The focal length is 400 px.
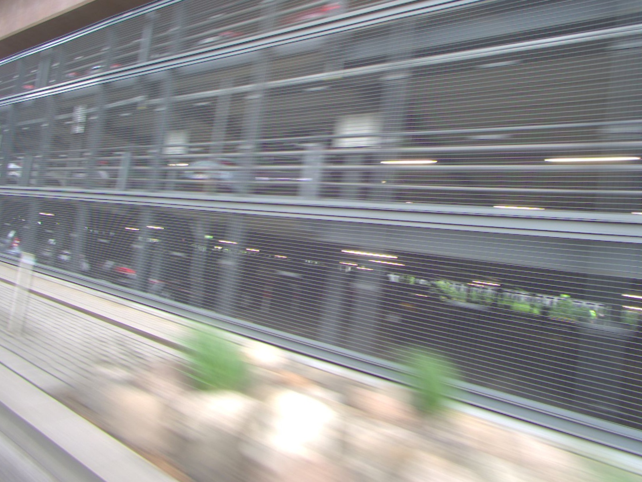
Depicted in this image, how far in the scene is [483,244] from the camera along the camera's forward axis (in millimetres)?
4547

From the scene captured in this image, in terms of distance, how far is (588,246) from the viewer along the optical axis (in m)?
3.93

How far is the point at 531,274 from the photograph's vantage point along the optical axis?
3.86 m

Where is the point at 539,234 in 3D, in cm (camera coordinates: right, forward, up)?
(219, 385, 6)

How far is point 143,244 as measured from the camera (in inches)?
307

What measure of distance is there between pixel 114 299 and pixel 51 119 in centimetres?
589

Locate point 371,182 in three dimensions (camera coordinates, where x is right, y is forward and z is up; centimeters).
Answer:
(65, 501, 71)

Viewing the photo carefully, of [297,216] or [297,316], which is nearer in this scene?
[297,216]

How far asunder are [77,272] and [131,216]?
6.26 feet

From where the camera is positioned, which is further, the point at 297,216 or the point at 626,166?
the point at 297,216

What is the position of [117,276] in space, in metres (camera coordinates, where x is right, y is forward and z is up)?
(-3.99, 8.03, -0.68)

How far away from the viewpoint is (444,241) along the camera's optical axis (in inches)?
187

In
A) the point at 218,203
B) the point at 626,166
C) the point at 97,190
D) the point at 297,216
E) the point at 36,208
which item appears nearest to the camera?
the point at 626,166

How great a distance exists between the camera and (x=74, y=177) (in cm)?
956

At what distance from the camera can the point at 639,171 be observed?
11.9 feet

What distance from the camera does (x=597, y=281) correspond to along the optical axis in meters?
3.51

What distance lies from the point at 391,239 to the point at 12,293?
695cm

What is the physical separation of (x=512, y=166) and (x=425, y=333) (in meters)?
9.69

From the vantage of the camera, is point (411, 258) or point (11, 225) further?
point (11, 225)

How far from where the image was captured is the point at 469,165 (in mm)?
4539

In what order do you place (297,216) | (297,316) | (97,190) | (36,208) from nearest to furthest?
(297,216)
(97,190)
(36,208)
(297,316)

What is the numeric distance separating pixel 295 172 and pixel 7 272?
29.0 ft

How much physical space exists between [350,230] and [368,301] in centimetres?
111
